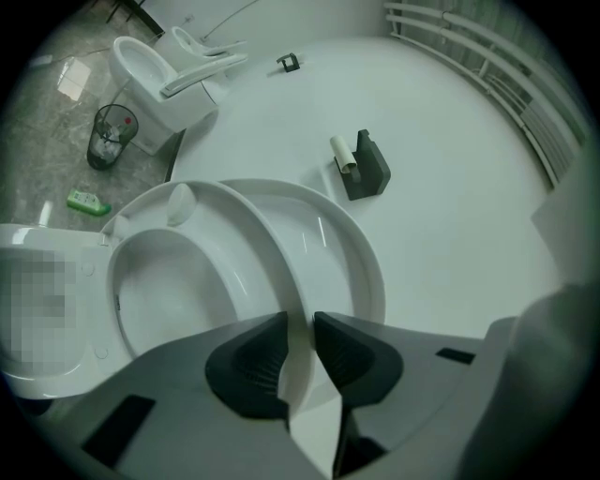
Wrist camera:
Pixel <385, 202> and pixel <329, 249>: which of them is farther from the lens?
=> Pixel <385, 202>
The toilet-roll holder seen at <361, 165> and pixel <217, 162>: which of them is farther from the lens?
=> Pixel <217, 162>
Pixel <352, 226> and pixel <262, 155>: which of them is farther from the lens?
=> Pixel <262, 155>
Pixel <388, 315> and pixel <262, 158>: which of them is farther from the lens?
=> Pixel <262, 158>
